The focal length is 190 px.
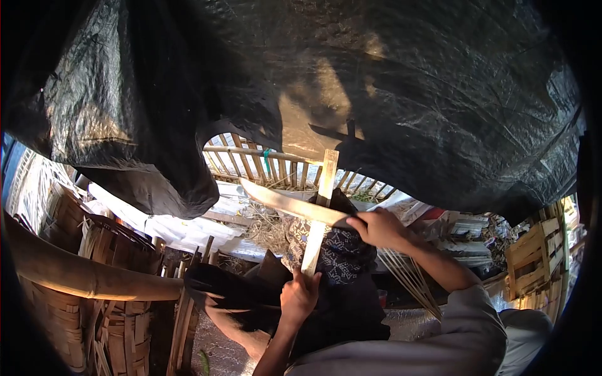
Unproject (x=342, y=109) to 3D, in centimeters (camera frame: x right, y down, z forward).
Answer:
(15.4, -24.2, 61.7)

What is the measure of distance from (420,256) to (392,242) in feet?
0.217

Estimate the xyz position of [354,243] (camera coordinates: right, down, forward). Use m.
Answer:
(0.123, 0.135, 0.385)

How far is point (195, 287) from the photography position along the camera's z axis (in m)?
0.438

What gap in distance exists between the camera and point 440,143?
0.547 metres

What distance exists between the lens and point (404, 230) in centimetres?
32.6

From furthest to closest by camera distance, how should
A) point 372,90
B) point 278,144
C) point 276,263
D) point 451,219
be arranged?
point 451,219, point 278,144, point 276,263, point 372,90

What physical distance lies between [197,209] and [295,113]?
2.256ft

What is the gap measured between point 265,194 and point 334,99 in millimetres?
401

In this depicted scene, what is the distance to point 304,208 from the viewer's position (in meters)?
0.388

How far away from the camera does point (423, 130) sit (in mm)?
544

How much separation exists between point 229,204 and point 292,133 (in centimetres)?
82.2

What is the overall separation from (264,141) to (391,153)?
59.9cm

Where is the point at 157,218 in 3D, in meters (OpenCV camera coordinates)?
(-1.056, 0.290, 1.160)

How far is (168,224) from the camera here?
3.853 feet

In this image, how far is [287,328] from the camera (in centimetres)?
30.3

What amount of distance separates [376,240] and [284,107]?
1.738 feet

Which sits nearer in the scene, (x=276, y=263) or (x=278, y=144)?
(x=276, y=263)

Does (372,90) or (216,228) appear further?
(216,228)

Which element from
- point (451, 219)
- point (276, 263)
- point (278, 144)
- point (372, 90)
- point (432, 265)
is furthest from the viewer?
point (451, 219)

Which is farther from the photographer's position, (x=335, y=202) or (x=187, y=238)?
(x=187, y=238)

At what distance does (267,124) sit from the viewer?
0.789 m

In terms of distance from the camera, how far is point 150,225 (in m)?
1.131
